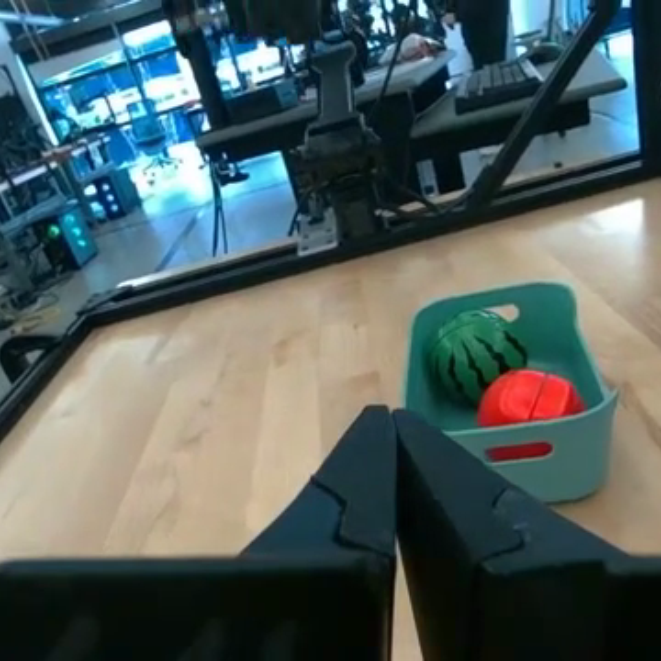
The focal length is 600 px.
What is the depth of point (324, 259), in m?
0.73
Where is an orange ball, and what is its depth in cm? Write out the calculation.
Location: (531, 395)
Endpoints: (481, 400), (576, 390)
Size in the image = sqrt((576 - 481)**2 + (400 - 390)**2) = 96 px
True size ~ 4.6 cm
Depth = focal length * true size / size in the image = 600 * 4.6 / 96 = 28.8 cm
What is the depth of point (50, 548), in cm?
37.7
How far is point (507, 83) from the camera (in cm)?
106.3
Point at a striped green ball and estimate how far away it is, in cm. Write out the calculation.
Location: (474, 349)
Endpoints: (438, 380), (509, 325)
Size in the image = sqrt((509 - 438)**2 + (380 - 325)**2) = 90 px
True size ~ 5.5 cm
Depth = focal length * true size / size in the image = 600 * 5.5 / 90 = 36.7 cm
